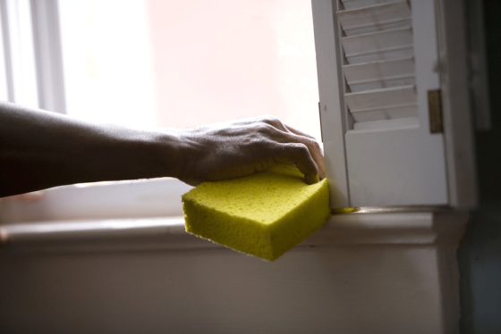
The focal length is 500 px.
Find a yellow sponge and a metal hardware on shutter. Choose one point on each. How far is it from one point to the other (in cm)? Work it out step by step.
Yellow sponge: pixel (258, 212), depth ≈ 58.4 cm
Metal hardware on shutter: pixel (435, 111), depth ≈ 59.3 cm
Difference in the image plane ≈ 24.0 cm
Depth difference = 59.3 − 58.4 = 0.9 cm
Straight-line distance = √(difference in the image plane² + depth difference²) = √(24.0² + 0.9²) = 24.0 cm
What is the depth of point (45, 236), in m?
0.862
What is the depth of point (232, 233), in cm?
58.6
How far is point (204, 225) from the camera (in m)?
0.614
